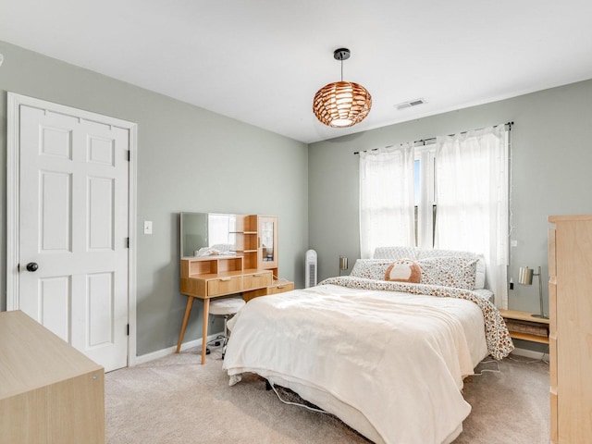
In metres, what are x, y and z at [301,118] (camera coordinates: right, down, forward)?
(0.06, -1.28, 4.12)

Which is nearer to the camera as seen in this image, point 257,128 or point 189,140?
point 189,140

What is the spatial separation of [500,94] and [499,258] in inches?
66.0

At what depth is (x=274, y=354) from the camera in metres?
2.29

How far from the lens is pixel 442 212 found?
3830 millimetres

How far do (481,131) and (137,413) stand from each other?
4040mm

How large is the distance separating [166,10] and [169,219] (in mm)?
1930

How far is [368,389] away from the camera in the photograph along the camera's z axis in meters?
1.78

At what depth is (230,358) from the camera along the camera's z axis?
2543 millimetres

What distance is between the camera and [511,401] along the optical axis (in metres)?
2.36

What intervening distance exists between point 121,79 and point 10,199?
4.53 feet

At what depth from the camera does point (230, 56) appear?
266 centimetres

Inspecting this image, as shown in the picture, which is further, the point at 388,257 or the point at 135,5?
the point at 388,257

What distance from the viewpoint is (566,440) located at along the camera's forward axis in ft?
4.18

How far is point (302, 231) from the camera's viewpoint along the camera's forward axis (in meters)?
5.14

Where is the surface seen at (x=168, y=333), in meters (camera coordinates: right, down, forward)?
(-1.30, 1.14, 3.39)

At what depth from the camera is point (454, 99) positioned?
3.52 metres

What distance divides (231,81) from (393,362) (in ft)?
8.87

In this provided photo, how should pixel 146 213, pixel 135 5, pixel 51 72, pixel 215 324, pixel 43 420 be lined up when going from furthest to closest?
pixel 215 324 > pixel 146 213 > pixel 51 72 > pixel 135 5 > pixel 43 420

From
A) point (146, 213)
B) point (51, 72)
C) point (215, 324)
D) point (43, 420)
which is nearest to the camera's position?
point (43, 420)

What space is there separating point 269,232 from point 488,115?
113 inches

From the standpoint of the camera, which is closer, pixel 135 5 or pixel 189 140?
pixel 135 5

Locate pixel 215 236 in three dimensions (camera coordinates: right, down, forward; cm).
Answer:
(-92, 16, 377)
